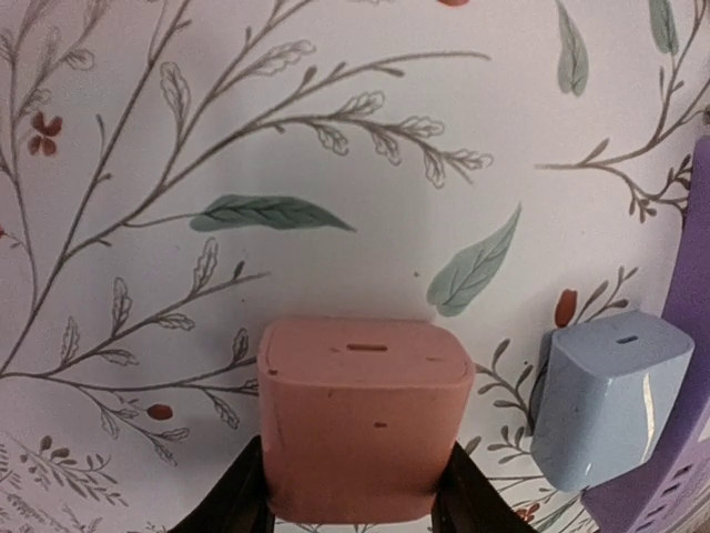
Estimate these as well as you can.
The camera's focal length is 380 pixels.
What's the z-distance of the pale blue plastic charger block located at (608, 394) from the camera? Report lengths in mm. 71mm.
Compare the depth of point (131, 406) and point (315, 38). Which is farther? Point (131, 406).
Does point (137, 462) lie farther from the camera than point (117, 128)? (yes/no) Yes.
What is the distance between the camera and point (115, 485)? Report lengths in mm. 99mm.
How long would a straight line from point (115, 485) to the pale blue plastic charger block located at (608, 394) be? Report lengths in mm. 154mm.
